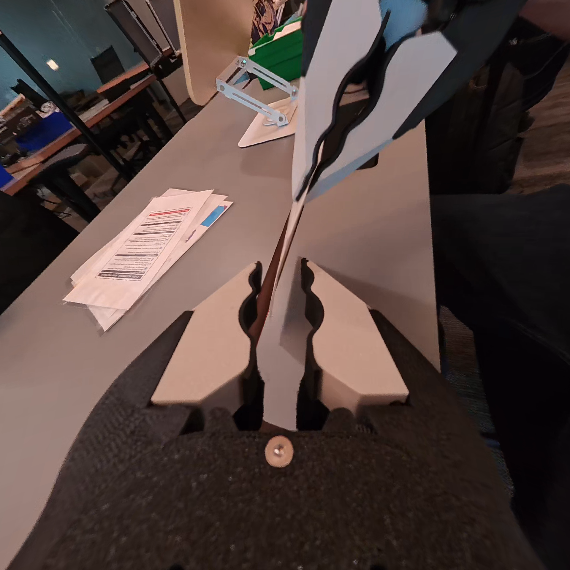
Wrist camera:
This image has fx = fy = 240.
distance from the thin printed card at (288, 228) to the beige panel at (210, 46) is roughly 50.4 centimeters
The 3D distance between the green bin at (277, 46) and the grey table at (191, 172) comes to 47.3 centimeters.
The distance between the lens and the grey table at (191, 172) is 58.3 centimeters.
